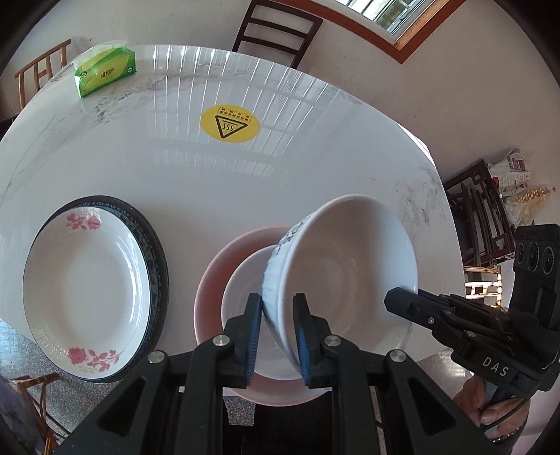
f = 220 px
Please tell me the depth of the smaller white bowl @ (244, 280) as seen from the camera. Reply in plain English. Around 14.9 cm.
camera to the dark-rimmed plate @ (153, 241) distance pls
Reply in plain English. Approximately 19.0 cm.
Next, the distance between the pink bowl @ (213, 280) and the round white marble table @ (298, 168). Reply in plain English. roughly 23.7 cm
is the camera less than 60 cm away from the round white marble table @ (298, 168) yes
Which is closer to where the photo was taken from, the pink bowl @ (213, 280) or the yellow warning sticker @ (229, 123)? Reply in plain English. It looks like the pink bowl is nearer.
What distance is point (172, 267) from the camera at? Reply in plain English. That's 21.3 cm.
